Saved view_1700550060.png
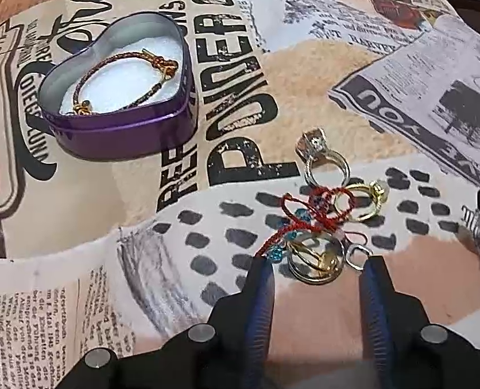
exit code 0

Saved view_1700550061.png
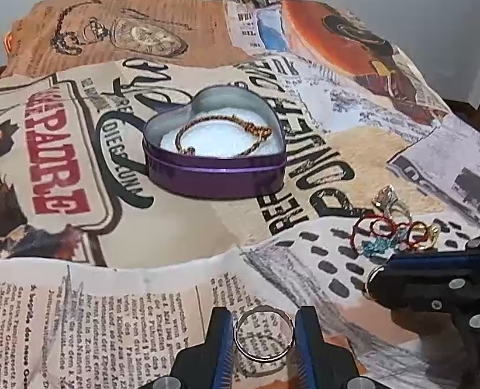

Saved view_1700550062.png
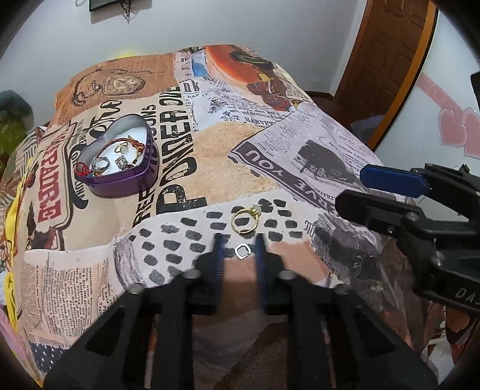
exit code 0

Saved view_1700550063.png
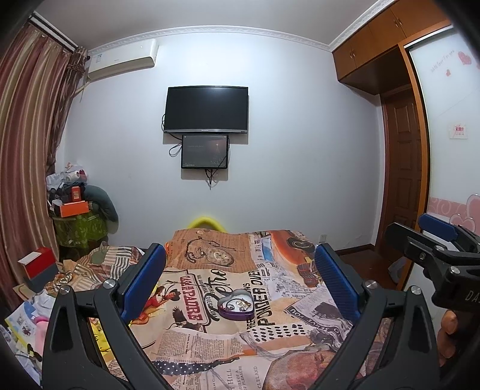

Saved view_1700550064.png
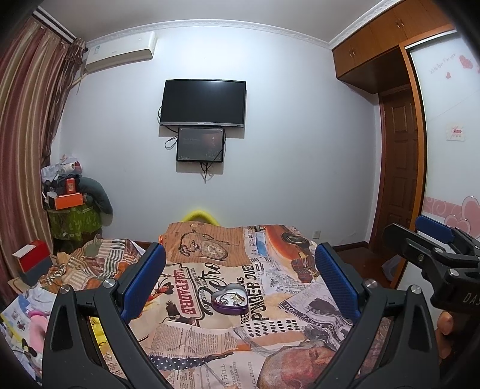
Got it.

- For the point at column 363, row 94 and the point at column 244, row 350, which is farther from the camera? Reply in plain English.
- The point at column 363, row 94, I'd say.
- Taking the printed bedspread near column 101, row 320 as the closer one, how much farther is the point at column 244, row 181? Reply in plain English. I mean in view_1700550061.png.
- The point at column 244, row 181 is farther by 8.0 centimeters.
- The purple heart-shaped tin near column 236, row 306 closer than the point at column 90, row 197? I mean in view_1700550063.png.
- yes
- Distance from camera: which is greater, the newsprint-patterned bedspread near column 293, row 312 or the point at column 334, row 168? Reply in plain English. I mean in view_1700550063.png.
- The point at column 334, row 168 is more distant.
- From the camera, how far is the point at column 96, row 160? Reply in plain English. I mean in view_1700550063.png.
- 142.8 centimeters from the camera.
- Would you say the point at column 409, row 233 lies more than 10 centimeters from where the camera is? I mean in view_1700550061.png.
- yes
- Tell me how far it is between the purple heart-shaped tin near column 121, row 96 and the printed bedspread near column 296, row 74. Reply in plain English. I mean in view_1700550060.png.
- Somewhere around 10.4 centimeters.
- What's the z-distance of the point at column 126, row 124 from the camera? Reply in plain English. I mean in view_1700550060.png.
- Looks like 17.9 centimeters.
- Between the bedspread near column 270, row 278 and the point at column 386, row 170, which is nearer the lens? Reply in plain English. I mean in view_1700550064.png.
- Should be the bedspread near column 270, row 278.
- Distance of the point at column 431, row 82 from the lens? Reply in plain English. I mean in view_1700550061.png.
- Looks like 182.9 centimeters.
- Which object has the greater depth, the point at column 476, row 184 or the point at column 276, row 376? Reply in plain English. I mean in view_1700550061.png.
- The point at column 476, row 184 lies farther out.
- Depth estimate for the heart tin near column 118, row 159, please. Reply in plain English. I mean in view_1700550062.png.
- 16.3 centimeters or so.
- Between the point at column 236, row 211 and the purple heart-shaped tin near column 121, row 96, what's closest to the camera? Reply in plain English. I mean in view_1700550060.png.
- Should be the point at column 236, row 211.
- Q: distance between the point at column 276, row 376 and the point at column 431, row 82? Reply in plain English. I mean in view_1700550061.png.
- I get 216.3 centimeters.
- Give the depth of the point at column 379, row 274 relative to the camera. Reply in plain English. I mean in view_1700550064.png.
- I'd say 134.4 centimeters.
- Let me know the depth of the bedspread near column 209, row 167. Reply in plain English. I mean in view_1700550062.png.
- It's roughly 16.5 centimeters from the lens.
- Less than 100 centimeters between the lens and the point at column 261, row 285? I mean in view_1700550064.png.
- yes
